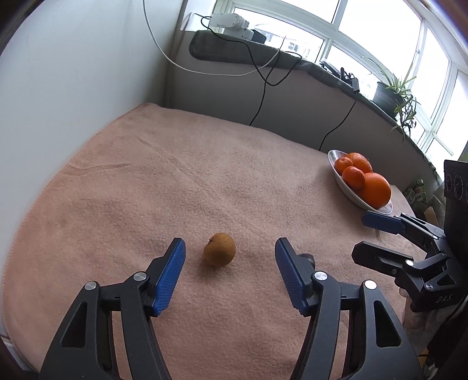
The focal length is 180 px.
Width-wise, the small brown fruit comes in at 0.024 m.
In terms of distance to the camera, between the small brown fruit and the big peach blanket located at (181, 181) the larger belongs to the big peach blanket.
